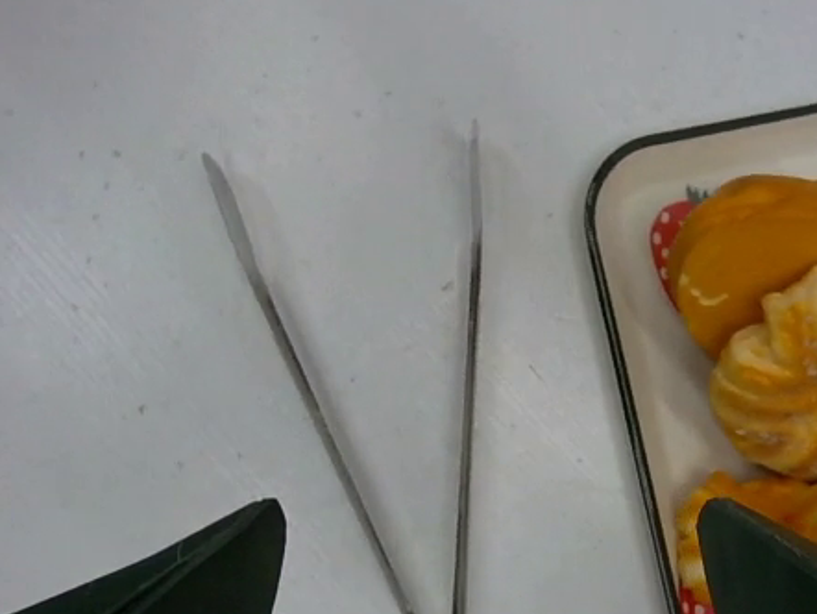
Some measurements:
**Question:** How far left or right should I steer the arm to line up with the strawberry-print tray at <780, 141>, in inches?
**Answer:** Just about 6.1 inches right.

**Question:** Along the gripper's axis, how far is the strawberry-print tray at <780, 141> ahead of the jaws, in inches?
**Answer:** Around 11.0 inches forward.

